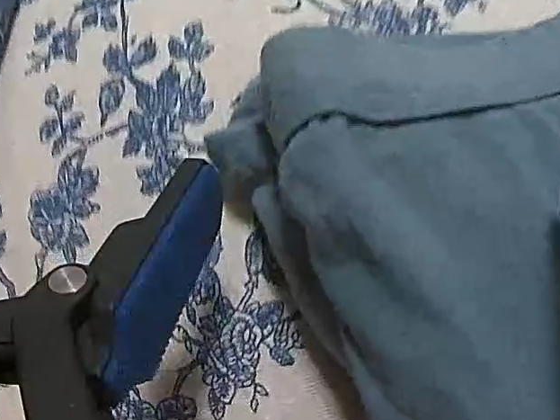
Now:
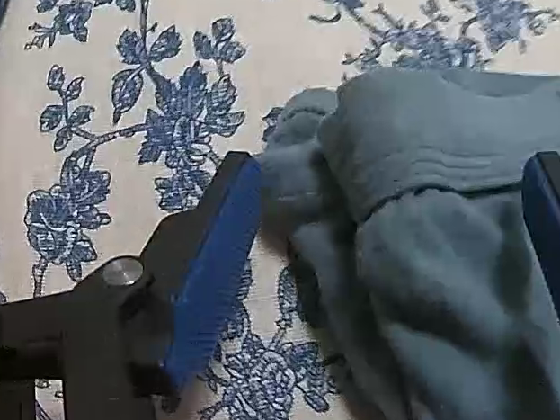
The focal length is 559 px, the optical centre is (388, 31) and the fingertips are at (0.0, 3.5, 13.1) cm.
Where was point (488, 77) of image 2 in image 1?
[441, 39]
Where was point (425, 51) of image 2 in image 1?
[382, 24]
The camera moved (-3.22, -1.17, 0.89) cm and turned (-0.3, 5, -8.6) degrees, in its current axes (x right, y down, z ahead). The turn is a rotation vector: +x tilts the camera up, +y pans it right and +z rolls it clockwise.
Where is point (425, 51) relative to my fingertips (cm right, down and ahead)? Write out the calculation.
In image 1: (382, 24)
Lens distortion: small
Corrected for the turn = (382, 24) rotated by (0.3, -5, 8.6) degrees = (335, 17)
Parallax in x = 335 − 425 = -90 px
Pixels from centre = 335 − 388 = -53 px
Depth = (focal length × move right − pixels from centre × move ahead) / parallax = (559 × (-3.22) − (-53) × 0.89) / (-90) = (-1799.98 − (-47.17)) / (-90) = -1752.81 / (-90) = 19.5 cm
Right of the camera = (x − centre x) × depth / focal length = (425 − 388) × 19.5 / 559 = 1.3 cm
Down from the camera = (y − centre y) × depth / focal length = (51 − 31) × 19.5 / 559 = 0.7 cm
Offset = (right, down, depth) − fingertips = (1.3, 0.7, 19.5) − (0.0, 3.5, 13.1) = (1.3, -2.8, 6.4) cm
Between the fingers? no
